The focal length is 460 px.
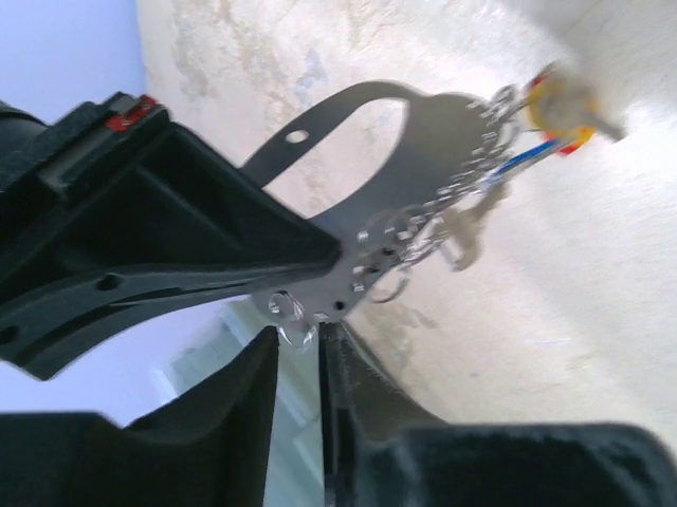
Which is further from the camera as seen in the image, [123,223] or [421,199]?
[421,199]

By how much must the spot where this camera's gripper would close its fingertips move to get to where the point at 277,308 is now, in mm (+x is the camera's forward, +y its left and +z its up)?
(25, 12, 4)

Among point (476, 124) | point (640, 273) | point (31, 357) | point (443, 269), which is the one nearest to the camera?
point (31, 357)

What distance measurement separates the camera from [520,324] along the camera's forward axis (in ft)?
1.107

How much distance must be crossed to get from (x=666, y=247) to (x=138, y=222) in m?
0.253

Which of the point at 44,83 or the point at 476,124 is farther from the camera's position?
the point at 44,83

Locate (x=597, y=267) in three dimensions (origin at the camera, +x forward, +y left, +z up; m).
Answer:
(0.271, -0.153, -0.008)

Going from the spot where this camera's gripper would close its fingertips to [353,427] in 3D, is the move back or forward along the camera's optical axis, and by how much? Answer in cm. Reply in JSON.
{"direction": "back", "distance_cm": 8.0}

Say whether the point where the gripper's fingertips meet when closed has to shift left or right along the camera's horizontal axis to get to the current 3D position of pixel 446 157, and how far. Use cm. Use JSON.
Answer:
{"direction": "right", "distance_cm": 5.5}

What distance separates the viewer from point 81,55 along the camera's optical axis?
654 millimetres

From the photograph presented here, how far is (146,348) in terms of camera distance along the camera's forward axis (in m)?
0.689

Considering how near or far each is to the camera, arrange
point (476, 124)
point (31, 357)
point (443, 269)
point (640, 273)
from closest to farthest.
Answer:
point (31, 357) → point (476, 124) → point (640, 273) → point (443, 269)

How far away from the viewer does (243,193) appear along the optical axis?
0.172 m

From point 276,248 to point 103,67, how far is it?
0.685 meters

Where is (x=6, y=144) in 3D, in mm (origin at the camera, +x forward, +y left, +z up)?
(158, 118, 39)

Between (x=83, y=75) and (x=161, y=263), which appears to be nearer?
(x=161, y=263)

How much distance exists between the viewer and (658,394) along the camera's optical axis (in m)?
0.277

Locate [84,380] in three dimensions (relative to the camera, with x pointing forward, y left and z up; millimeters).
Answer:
(642, 368, -184)

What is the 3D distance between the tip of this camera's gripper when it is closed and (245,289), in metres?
0.034

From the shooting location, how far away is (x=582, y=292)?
0.937 feet

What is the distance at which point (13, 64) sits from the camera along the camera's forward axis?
0.602 metres

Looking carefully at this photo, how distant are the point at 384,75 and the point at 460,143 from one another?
0.163 metres

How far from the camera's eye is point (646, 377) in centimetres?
27.9

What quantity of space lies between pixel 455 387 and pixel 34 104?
27.71 inches

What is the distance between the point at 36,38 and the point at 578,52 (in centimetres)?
66.8

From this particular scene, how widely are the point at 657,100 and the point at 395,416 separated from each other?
21.5 cm

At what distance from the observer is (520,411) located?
382 millimetres
